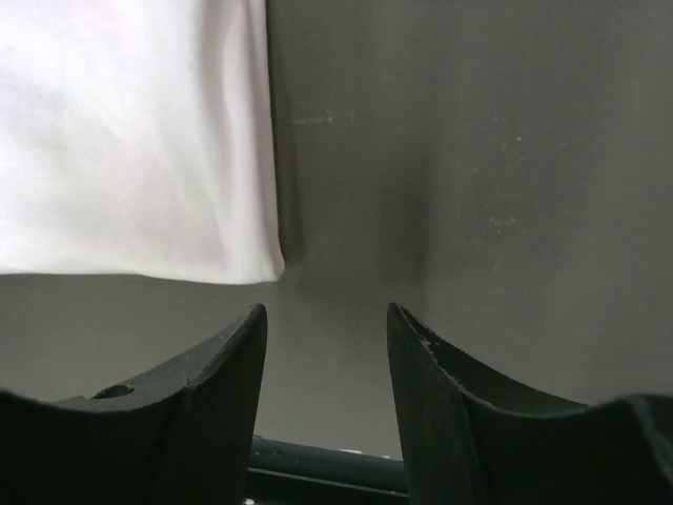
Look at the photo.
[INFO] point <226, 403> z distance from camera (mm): 90
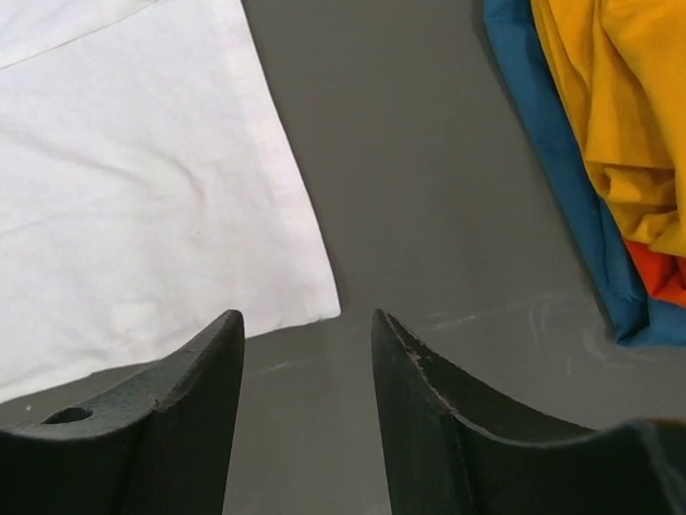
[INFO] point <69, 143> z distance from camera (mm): 321
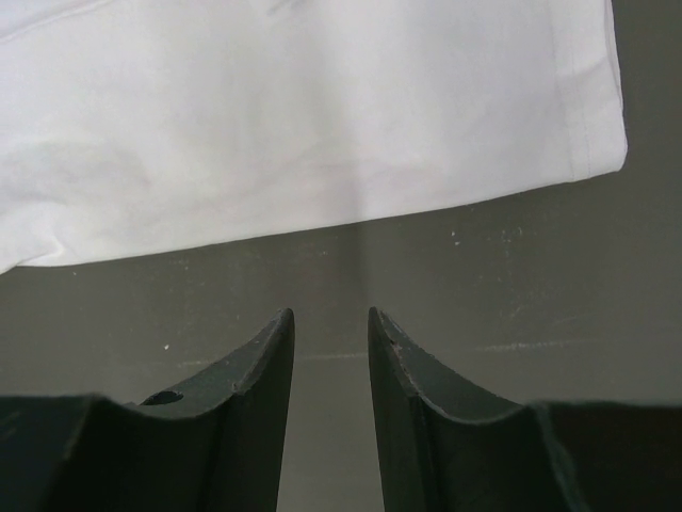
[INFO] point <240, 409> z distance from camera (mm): 68
